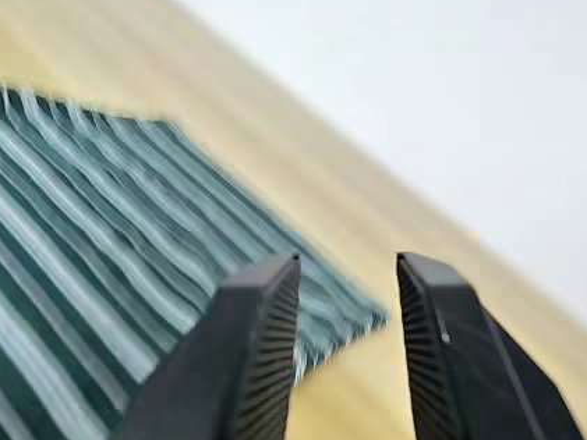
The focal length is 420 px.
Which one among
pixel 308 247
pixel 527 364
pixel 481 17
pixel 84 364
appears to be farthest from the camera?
pixel 481 17

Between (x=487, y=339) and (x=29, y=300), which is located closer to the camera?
(x=487, y=339)

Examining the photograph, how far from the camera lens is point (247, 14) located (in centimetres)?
69.3

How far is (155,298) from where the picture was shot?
9.33 inches

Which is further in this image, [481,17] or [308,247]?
[481,17]

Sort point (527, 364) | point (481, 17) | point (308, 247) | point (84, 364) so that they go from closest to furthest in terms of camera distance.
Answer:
1. point (527, 364)
2. point (84, 364)
3. point (308, 247)
4. point (481, 17)

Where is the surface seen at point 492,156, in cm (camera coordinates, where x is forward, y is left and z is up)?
(61.1, -29.1, 9.2)

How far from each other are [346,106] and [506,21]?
0.799 ft

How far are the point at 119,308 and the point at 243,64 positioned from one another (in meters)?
0.54

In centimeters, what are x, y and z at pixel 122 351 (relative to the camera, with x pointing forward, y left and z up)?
(20.3, 8.2, -6.3)

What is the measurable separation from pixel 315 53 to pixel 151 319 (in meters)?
0.56

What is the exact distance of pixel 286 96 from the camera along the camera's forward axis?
0.68 m

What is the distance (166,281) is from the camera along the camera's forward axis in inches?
9.87

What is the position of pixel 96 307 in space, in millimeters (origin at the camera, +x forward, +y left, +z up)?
(216, 99, -44)

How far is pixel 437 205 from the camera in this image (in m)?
0.67

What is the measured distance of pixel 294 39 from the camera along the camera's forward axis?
26.71 inches

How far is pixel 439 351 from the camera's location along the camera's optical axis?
2.47 inches

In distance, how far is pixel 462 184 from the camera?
637 mm

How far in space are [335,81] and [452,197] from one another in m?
0.26

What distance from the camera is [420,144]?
0.65 meters

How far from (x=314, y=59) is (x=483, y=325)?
667mm

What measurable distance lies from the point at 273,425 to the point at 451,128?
2.057 feet

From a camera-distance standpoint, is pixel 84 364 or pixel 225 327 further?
pixel 84 364
